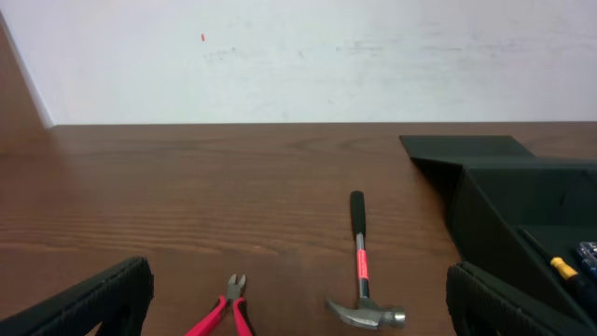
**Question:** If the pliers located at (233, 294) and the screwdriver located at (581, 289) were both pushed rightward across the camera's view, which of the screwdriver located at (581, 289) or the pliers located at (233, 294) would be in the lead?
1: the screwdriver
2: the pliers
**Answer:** 1

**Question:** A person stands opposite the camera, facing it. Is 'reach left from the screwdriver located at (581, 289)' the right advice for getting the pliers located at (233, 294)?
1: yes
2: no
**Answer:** 2

